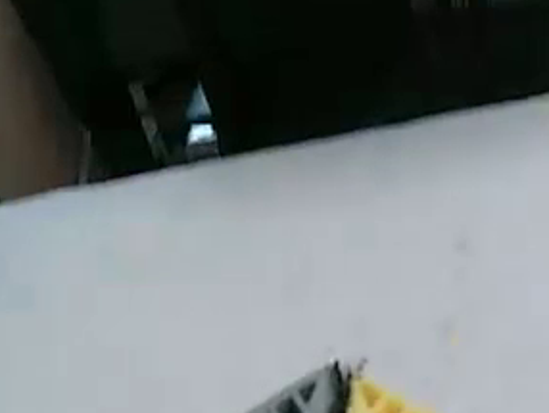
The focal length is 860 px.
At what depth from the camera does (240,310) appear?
38.1 cm

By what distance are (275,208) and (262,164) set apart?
0.044m

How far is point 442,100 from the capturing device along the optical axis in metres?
0.643

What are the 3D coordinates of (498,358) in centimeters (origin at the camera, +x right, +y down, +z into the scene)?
(8.5, 5.8, 32.2)

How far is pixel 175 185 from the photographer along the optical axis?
1.560 ft

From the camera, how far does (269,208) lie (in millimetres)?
440

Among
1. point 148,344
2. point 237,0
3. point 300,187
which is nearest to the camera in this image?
point 148,344

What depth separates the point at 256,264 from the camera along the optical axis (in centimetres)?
40.5

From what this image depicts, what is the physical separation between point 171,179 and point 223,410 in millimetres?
176

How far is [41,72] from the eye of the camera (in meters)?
1.391

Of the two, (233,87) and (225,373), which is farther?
(233,87)

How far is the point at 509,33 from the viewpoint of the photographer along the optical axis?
1.998 feet

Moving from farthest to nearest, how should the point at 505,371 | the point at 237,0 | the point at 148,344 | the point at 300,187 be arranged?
1. the point at 237,0
2. the point at 300,187
3. the point at 148,344
4. the point at 505,371

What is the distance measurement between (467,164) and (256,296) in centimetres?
13.0

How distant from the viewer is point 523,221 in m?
0.386

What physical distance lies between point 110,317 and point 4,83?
0.909 meters

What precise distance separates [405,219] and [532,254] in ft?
0.218

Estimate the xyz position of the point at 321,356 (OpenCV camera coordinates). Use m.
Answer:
(0.019, 0.060, 0.346)

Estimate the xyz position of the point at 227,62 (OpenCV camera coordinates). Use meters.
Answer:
(-0.033, -0.103, 0.642)

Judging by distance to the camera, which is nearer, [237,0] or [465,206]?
[465,206]

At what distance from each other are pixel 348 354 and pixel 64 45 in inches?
48.59

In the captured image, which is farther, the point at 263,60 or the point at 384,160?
the point at 263,60

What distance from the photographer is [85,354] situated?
0.381m
